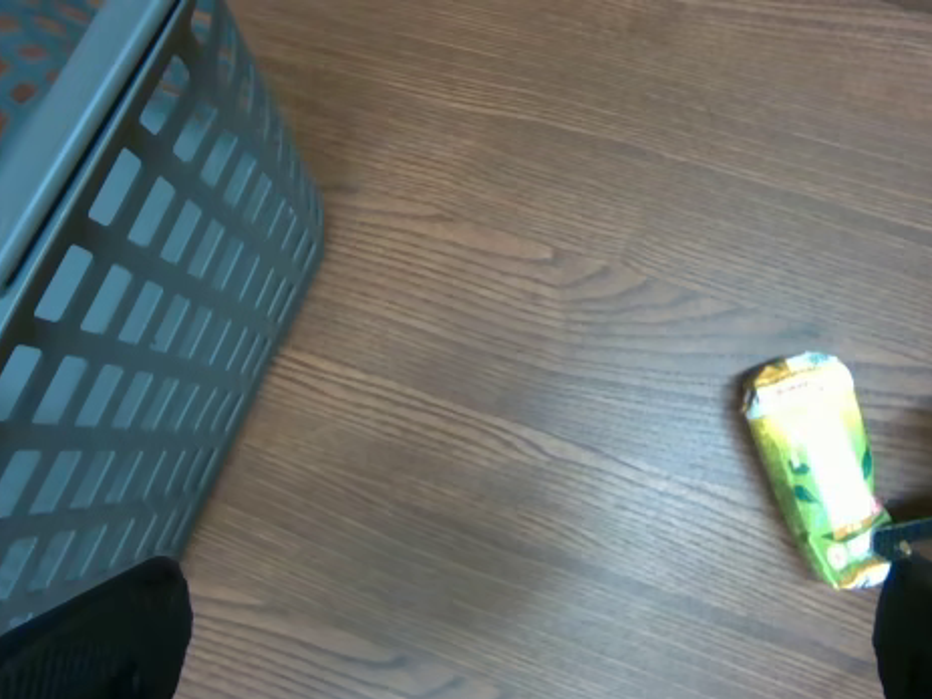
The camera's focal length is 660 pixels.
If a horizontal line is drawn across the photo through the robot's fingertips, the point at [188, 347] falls above it.
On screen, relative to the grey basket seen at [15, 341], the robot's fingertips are lower.
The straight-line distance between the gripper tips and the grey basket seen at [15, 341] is 7 in.
